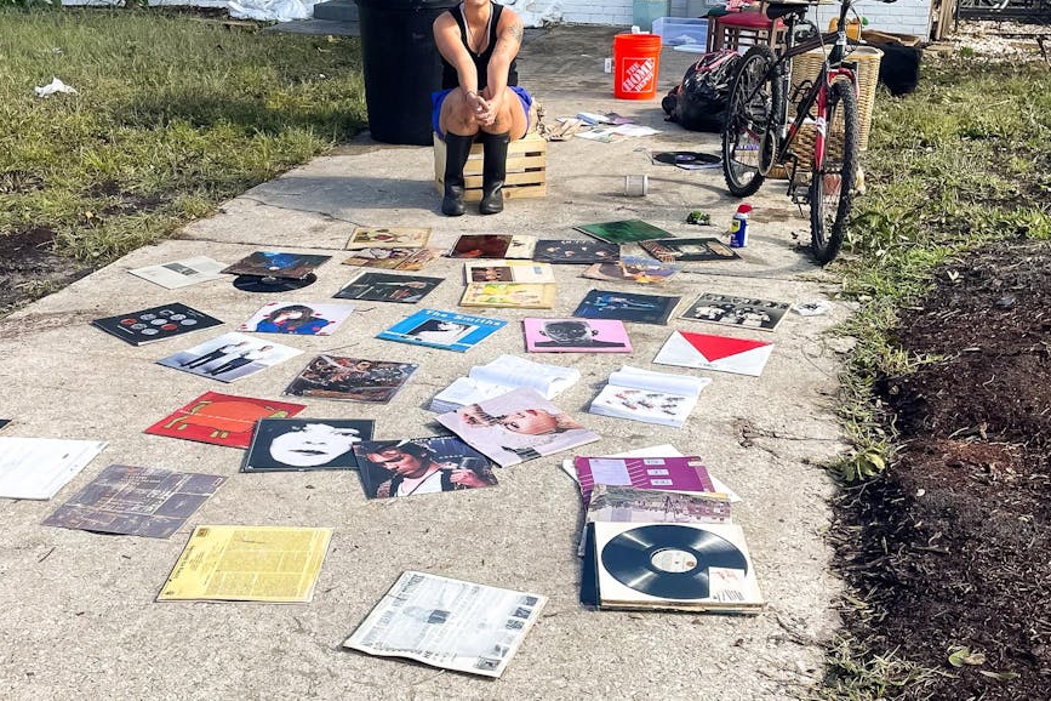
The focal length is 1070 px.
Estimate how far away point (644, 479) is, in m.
3.01
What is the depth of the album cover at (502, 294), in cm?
437.9
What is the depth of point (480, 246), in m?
4.99
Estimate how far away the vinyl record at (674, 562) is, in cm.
261.9
